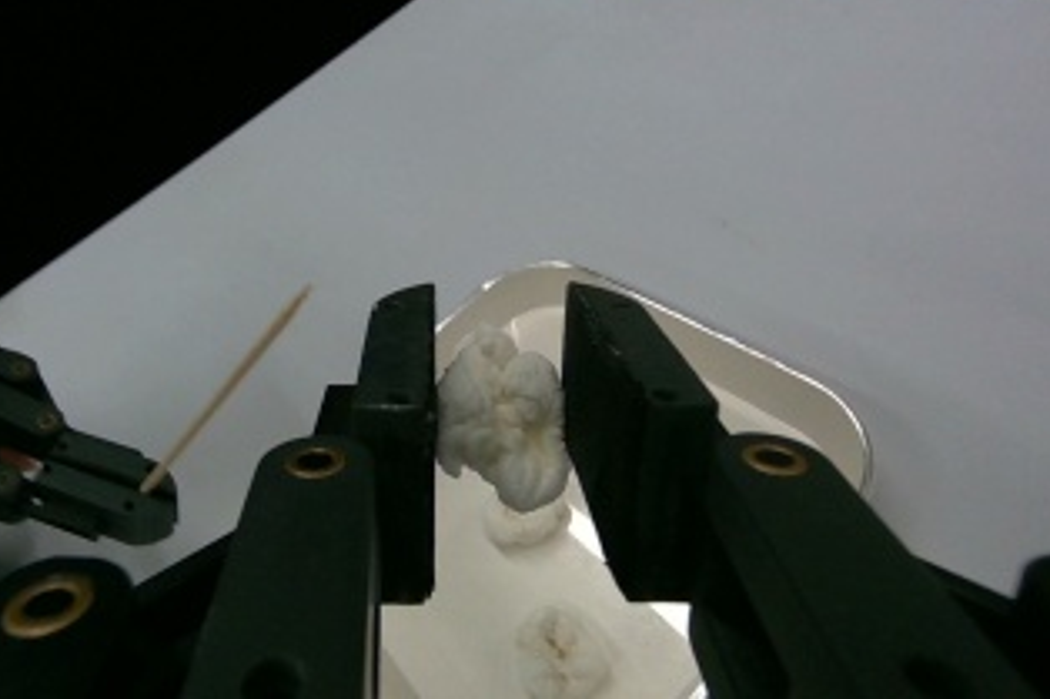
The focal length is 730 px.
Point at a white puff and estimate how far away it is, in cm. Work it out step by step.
Location: (563, 653)
Opposite edges: (519, 652), (606, 652)
Size in the image = 606 − 519 = 87 px
Real size ≈ 2.2 cm
Depth = focal length × real size / size in the image = 730 × 2.2 / 87 = 18.5 cm
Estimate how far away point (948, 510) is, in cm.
18.3
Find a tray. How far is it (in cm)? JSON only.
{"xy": [449, 640], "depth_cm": 20.8}
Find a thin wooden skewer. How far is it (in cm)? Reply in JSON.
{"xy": [148, 483], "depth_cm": 22.3}
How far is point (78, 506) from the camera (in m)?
0.21
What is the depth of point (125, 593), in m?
0.06
